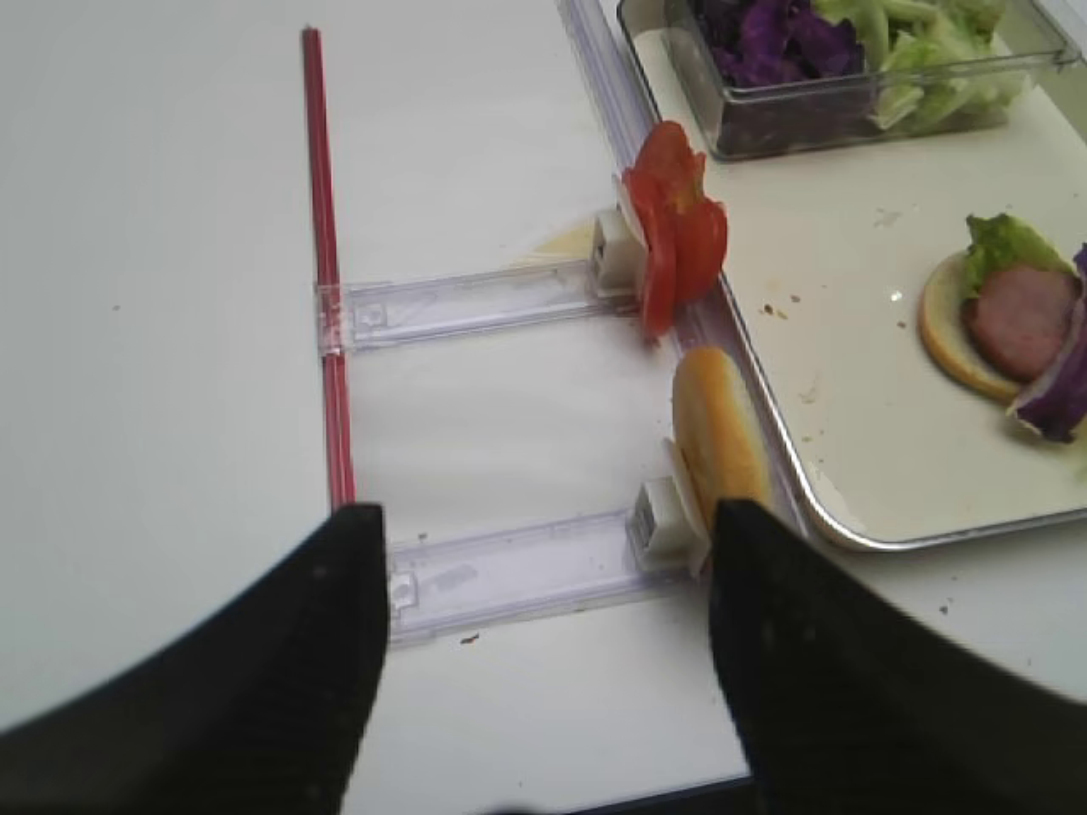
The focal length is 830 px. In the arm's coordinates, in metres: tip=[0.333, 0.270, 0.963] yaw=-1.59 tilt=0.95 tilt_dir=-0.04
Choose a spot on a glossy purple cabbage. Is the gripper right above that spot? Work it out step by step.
Glossy purple cabbage: pixel (1050, 406)
Spot straight below the gripper: (524, 769)
Error right in the image ≈ 0.224 m
Error up in the image ≈ 0.138 m
Image right, in the arm's axes = (cos(yaw), sin(yaw)) = (cos(-1.59), sin(-1.59)) = (-0.019, -1.000)
Image up, in the arm's axes = (-sin(yaw), cos(yaw)) = (1.000, -0.019)
Move = error right × image right + error up × image up = 0.224 × (-0.019, -1.000) + 0.138 × (1.000, -0.019) = (0.134, -0.227) m
New position = tip + move = (0.333, 0.270) + (0.134, -0.227) = (0.467, 0.043) m
Length of the move = √(0.134² + (-0.227)²) = 0.264 m
Lined up (within 0.02 m)? 0.264 ≥ 0.02, so no
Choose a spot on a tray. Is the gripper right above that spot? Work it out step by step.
Tray: pixel (904, 459)
Spot straight below the gripper: (524, 769)
Error right in the image ≈ 0.163 m
Error up in the image ≈ 0.120 m
Image right, in the arm's axes = (cos(yaw), sin(yaw)) = (cos(-1.59), sin(-1.59)) = (-0.019, -1.000)
Image up, in the arm's axes = (-sin(yaw), cos(yaw)) = (1.000, -0.019)
Move = error right × image right + error up × image up = 0.163 × (-0.019, -1.000) + 0.120 × (1.000, -0.019) = (0.117, -0.165) m
New position = tip + move = (0.333, 0.270) + (0.117, -0.165) = (0.450, 0.105) m
Length of the move = √(0.117² + (-0.165)²) = 0.202 m
Lined up (within 0.02 m)? 0.202 ≥ 0.02, so no
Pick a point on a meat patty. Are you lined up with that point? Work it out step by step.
Meat patty: pixel (1016, 321)
Spot straight below the gripper: (524, 769)
Error right in the image ≈ 0.213 m
Error up in the image ≈ 0.173 m
Image right, in the arm's axes = (cos(yaw), sin(yaw)) = (cos(-1.59), sin(-1.59)) = (-0.019, -1.000)
Image up, in the arm's axes = (-sin(yaw), cos(yaw)) = (1.000, -0.019)
Move = error right × image right + error up × image up = 0.213 × (-0.019, -1.000) + 0.173 × (1.000, -0.019) = (0.169, -0.216) m
New position = tip + move = (0.333, 0.270) + (0.169, -0.216) = (0.502, 0.054) m
Length of the move = √(0.169² + (-0.216)²) = 0.274 m
Lined up (within 0.02 m)? 0.274 ≥ 0.02, so no
